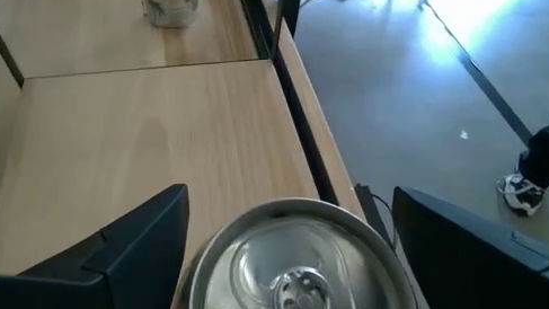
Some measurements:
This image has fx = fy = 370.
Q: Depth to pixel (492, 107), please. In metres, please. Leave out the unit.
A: 1.66
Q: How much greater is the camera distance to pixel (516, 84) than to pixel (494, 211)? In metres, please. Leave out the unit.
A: 0.45
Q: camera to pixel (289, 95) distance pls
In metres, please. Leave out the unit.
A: 0.35
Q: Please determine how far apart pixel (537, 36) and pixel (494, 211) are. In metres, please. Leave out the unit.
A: 1.34
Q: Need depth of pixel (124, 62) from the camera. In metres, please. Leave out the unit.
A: 0.36
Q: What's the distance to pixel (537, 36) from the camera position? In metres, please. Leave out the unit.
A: 2.06
